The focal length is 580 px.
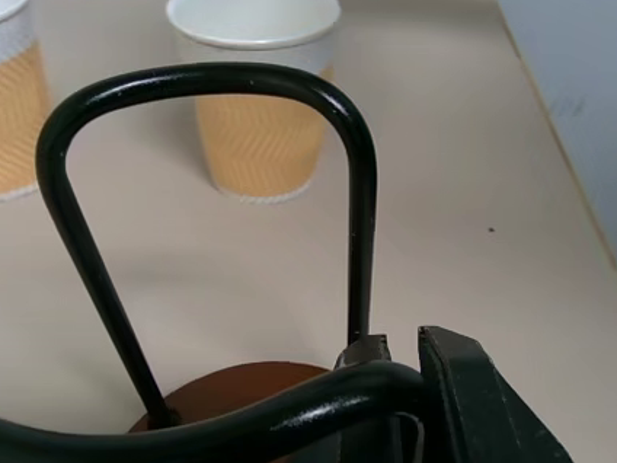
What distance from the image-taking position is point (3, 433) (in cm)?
6.1

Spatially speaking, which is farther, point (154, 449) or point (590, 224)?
point (590, 224)

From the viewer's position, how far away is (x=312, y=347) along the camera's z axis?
8.26 inches

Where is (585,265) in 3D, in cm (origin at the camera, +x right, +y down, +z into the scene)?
(12.7, 1.6, 25.6)

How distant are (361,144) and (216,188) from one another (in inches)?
7.15

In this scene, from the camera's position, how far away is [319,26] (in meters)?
0.25

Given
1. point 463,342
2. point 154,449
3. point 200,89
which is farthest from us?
point 200,89

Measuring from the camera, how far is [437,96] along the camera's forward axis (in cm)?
35.5

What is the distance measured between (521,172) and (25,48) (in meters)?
0.24

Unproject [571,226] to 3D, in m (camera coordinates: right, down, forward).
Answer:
(0.128, -0.003, 0.275)

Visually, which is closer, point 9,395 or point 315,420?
point 315,420

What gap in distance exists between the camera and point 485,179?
0.30 meters

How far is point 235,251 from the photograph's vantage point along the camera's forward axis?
0.25 metres

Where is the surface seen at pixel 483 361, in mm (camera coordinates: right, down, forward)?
(24, 18, 76)

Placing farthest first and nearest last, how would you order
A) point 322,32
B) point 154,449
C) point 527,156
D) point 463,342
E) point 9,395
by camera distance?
point 527,156
point 322,32
point 9,395
point 463,342
point 154,449

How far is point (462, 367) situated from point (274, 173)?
20.3cm

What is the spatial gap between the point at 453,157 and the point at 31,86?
0.21 m

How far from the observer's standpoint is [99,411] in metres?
0.19

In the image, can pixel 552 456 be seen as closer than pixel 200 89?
Yes

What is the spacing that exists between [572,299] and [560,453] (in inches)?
7.74

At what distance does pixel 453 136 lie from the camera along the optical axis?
0.33m

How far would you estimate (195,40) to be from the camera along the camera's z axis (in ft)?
0.81

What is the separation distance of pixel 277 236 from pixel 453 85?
178 mm
